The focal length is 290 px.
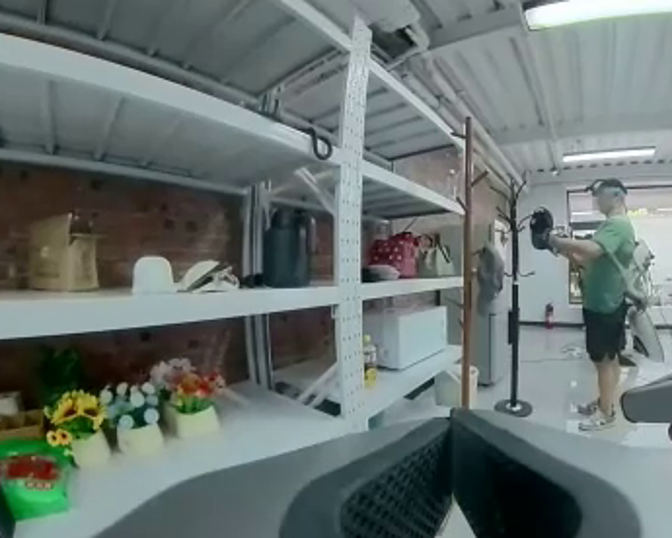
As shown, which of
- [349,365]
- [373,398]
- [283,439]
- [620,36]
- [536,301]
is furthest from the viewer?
[536,301]

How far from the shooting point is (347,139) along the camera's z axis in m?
0.921

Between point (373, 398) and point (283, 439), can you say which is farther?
point (373, 398)

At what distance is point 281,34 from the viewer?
893mm

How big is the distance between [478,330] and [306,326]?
1486 mm

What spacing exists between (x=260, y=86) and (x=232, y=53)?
0.237 meters

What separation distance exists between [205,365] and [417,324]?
0.956m

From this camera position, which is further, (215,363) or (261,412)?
(215,363)

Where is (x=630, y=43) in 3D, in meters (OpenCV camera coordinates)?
(2.036, -1.850, 1.171)

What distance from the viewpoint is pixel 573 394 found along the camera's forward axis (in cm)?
174.8

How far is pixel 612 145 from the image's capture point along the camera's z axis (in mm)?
2750

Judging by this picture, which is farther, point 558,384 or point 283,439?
point 558,384

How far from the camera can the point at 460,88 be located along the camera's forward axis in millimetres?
2444

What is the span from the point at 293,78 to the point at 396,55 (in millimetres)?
1128

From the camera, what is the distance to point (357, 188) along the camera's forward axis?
957 millimetres

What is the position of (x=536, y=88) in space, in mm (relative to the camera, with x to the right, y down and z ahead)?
(1741, -1779, 2085)

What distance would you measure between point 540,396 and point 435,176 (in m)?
2.252

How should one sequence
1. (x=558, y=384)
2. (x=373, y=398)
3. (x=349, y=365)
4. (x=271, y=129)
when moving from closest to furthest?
(x=271, y=129) → (x=349, y=365) → (x=373, y=398) → (x=558, y=384)

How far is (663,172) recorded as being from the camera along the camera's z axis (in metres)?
2.806

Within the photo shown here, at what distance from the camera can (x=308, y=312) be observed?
164.3 cm

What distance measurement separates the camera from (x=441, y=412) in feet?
5.373

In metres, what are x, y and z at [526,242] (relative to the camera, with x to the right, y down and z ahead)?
(3.262, -0.494, 4.373)

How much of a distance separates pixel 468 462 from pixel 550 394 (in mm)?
2601
